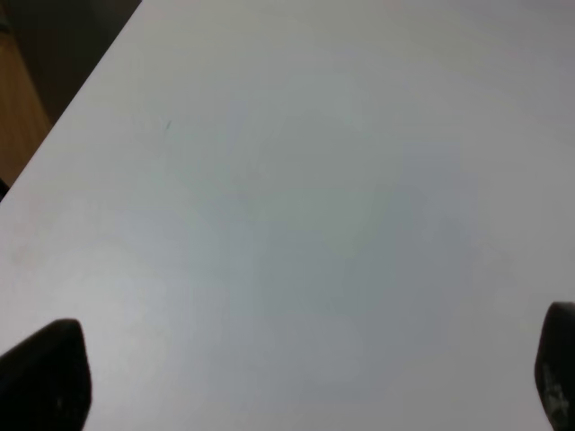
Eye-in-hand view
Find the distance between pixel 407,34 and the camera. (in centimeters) I'd say 49.5 centimeters.
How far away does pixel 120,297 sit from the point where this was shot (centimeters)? Depth: 34.2 centimeters.
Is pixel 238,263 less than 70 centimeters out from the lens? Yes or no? Yes.
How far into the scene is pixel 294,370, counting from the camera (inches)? Pixel 294,370 sits about 13.2 inches away.
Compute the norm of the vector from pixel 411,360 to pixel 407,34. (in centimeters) 29.7 centimeters or so.
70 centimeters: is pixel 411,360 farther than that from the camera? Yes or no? No.
